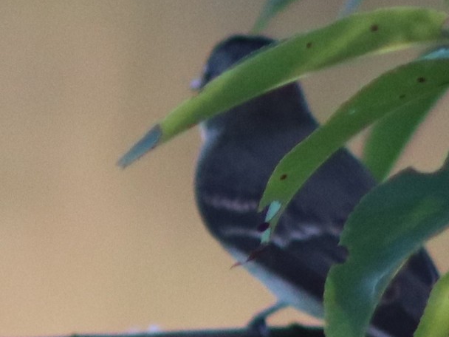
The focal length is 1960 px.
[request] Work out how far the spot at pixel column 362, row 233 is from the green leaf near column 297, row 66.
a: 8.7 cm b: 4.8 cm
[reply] b
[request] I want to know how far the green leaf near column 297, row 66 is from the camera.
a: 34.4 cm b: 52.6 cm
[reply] b
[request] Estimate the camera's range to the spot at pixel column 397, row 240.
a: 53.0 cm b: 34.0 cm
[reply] a
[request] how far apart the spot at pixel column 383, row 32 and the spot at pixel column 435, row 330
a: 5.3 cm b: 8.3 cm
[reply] b
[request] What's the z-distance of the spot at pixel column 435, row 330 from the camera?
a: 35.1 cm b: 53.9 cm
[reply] b
